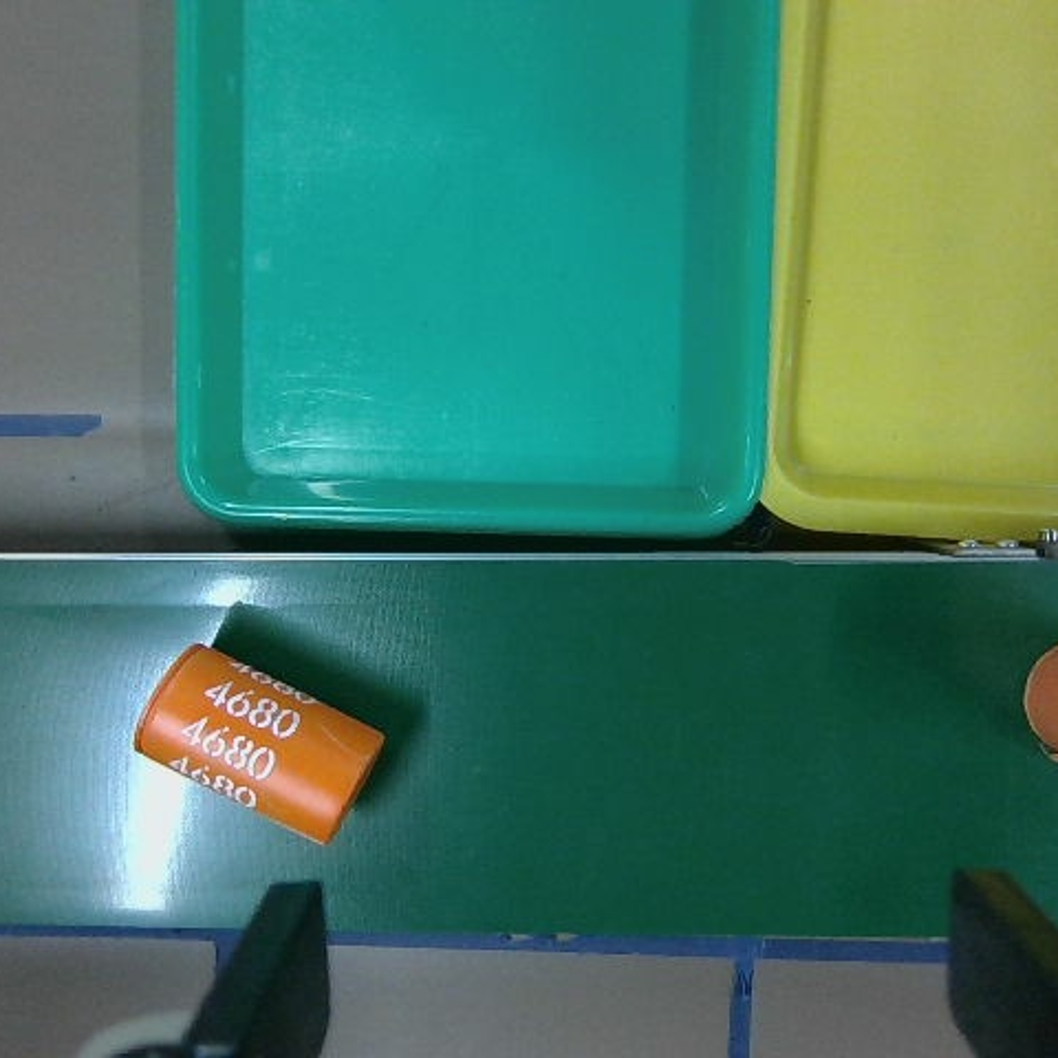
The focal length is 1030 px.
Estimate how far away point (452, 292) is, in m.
0.452
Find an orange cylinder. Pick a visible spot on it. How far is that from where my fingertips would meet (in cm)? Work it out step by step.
Where the fingertips would meet: at (630, 898), depth ≈ 16.0 cm
Orange cylinder: at (250, 737), depth ≈ 37.4 cm
Ahead = object depth − fingertip depth = 37.4 − 16.0 = 21.4 cm
Right of the fingertips ≈ -12.3 cm
Down from the fingertips ≈ 1.8 cm
Straight-line distance = √(ahead² + right² + down²) = √(21.4² + (-12.3)² + 1.8²) = 24.7 cm
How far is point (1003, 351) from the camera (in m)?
0.448
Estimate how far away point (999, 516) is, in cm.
42.8
